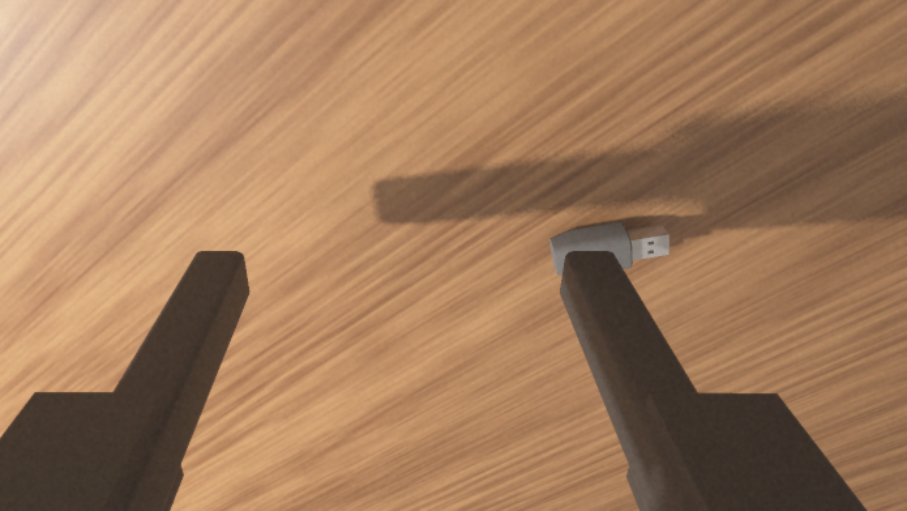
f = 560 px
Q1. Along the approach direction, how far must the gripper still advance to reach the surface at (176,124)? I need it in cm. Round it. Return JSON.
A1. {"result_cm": 3}

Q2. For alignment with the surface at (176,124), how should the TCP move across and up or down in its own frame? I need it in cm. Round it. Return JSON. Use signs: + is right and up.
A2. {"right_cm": -7, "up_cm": 3}

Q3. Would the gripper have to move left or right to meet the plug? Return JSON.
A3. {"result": "right"}

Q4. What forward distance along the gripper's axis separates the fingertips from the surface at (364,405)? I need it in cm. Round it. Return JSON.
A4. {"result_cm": 4}

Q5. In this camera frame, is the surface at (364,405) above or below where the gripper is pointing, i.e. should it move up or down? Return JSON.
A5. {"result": "down"}

